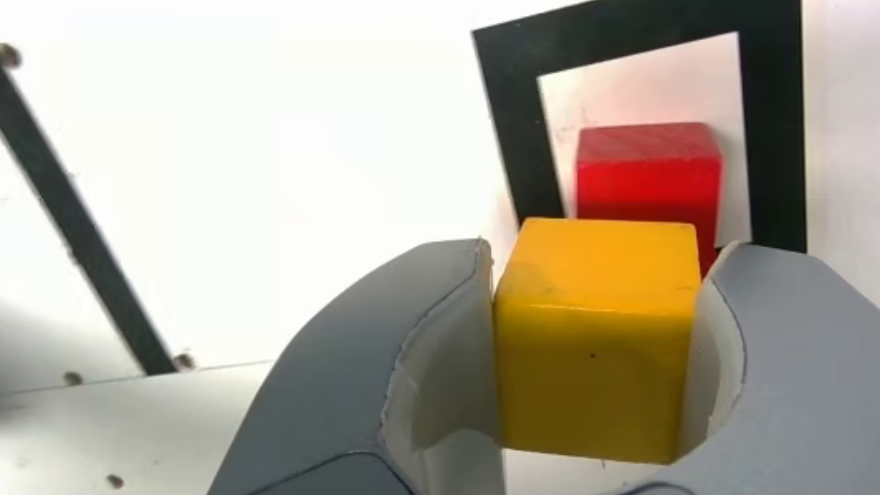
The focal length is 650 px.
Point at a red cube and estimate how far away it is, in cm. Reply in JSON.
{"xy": [649, 182], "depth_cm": 17.8}
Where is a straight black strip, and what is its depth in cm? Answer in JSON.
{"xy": [62, 206], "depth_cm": 26.0}
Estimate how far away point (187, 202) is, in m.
0.251
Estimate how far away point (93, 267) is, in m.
0.273
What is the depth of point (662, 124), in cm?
20.9
